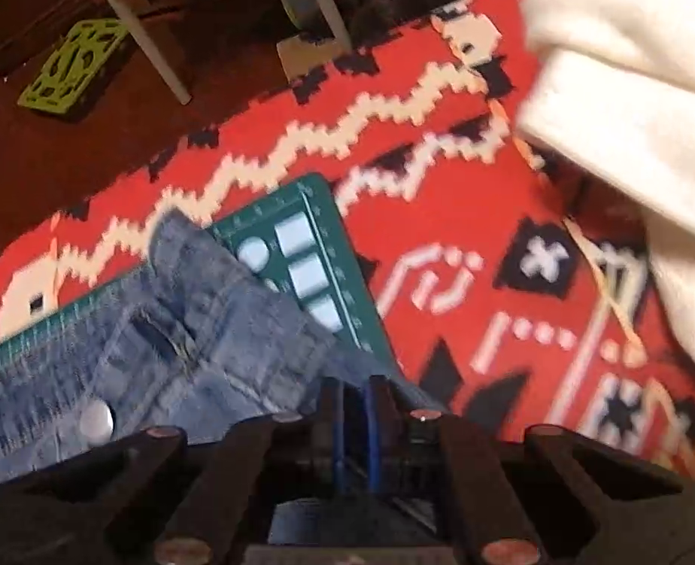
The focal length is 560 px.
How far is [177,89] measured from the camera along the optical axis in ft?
3.380

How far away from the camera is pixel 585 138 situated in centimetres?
13.3

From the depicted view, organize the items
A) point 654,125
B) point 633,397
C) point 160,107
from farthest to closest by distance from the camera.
point 160,107 > point 633,397 > point 654,125

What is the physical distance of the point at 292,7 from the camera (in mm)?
929

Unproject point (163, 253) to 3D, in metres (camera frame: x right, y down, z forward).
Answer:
(-0.068, -0.010, 0.200)

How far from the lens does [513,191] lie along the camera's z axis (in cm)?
19.1

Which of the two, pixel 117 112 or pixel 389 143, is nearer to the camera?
pixel 389 143

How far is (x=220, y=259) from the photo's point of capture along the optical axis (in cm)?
19.1

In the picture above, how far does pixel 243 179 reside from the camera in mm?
237

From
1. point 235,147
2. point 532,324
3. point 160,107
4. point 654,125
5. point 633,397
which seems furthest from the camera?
point 160,107

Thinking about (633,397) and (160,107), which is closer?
(633,397)

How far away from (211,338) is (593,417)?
0.412ft

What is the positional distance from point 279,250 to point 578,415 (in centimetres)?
12.4

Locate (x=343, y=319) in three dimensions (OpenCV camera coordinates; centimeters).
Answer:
(-0.1, 1.3, 19.2)

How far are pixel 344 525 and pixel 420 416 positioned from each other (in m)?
0.057

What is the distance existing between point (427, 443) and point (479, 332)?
89 mm

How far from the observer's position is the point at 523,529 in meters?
0.062

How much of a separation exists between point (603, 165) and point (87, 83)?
1286mm

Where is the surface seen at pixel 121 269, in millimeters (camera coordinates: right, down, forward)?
(-104, -5, 243)

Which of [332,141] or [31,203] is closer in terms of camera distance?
[332,141]

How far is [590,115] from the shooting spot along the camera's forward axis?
13.2 centimetres

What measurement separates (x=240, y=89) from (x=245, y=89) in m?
0.012

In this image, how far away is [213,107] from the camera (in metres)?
1.024
